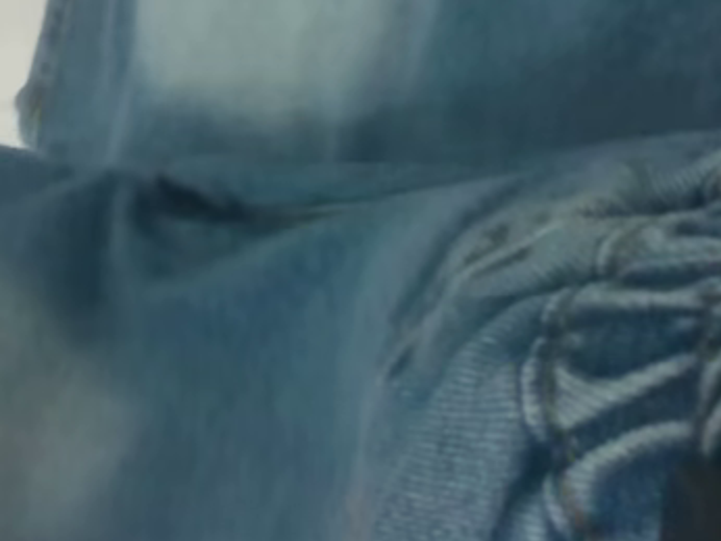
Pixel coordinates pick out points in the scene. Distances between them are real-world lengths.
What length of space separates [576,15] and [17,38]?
15.67 inches

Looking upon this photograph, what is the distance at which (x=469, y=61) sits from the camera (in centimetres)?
34.2

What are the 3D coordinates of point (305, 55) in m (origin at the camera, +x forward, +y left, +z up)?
(0.389, 0.017, 0.067)

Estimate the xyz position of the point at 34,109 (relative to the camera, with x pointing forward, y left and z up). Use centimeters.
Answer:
(52.9, 13.8, 6.8)

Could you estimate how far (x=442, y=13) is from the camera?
1.149 feet

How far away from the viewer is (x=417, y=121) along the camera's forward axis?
35.5 cm

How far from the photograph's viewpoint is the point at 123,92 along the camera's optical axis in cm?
46.2

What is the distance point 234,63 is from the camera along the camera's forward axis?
1.356 ft

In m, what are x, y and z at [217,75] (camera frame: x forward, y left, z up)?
(0.418, 0.048, 0.065)

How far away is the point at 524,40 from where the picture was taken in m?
0.329

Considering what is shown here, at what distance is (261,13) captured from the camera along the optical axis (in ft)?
1.325

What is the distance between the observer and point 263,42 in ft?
1.321

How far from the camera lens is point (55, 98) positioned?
51.2 cm
